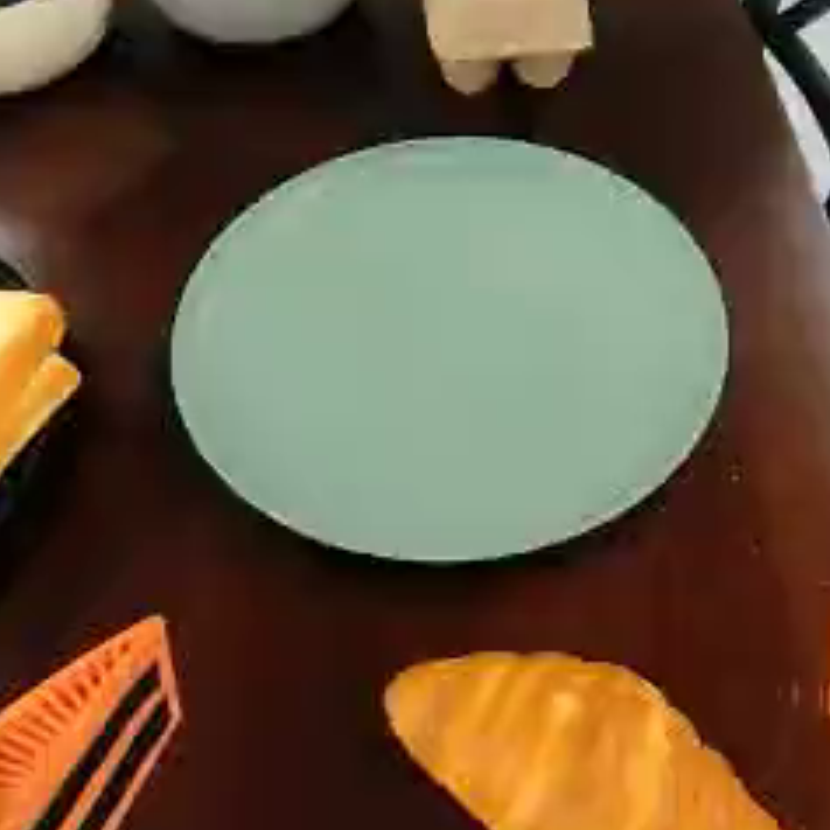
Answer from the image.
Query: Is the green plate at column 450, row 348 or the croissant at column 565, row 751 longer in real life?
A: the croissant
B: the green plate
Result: B: the green plate
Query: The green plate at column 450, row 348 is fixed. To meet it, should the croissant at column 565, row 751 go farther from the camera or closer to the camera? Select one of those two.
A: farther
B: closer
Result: A: farther
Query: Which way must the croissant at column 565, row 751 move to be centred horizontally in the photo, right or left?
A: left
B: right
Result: A: left
